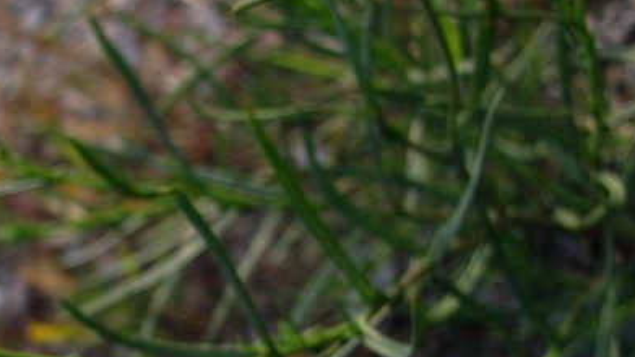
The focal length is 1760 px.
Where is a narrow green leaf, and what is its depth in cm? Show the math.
Position in the image: (161, 343)
Edges: (62, 305), (254, 356)
Span in pixels = sqrt((254 - 62)^2 + (356 - 305)^2) = 199 px
Real span ≈ 1.9 cm
Distance = focal length * real span / span in pixels = 1760 * 1.9 / 199 = 16.8 cm
